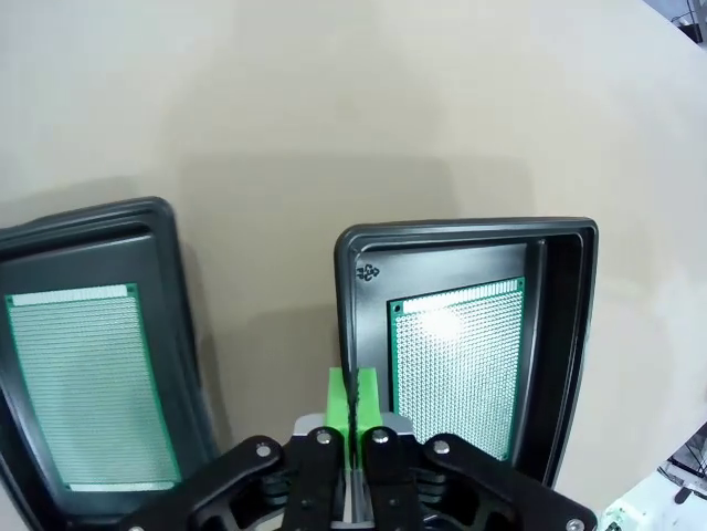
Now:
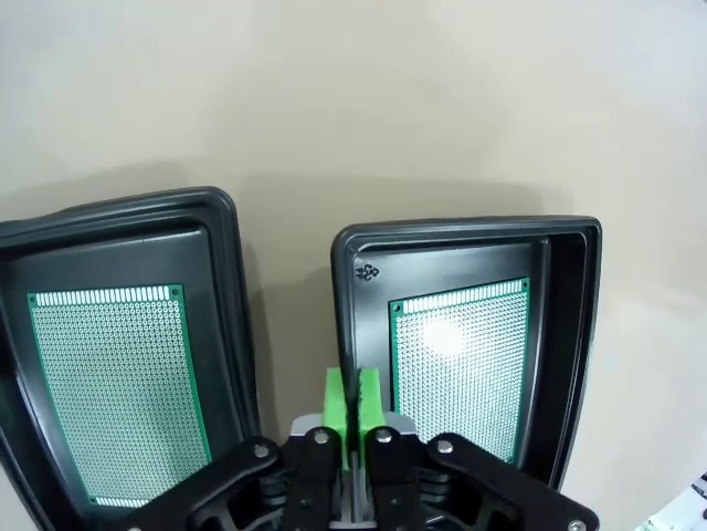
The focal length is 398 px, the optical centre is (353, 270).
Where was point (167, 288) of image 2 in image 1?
[124, 286]
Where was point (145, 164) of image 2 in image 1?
[103, 178]
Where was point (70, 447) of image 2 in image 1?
[45, 436]
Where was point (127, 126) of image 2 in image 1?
[87, 146]
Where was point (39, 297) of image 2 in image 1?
[15, 298]
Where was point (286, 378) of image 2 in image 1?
[232, 365]
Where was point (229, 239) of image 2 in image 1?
[171, 240]
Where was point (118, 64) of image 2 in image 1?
[79, 91]
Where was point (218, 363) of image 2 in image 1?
[170, 352]
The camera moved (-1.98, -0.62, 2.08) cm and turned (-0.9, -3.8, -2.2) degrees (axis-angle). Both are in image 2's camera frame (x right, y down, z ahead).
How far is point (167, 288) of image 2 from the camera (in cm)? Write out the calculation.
In image 1: (124, 286)
Lens distortion: too large to triangulate
Depth ≈ 15.3 cm
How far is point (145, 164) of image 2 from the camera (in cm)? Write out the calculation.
In image 1: (103, 178)
Lens distortion: too large to triangulate
Depth ≈ 14.6 cm
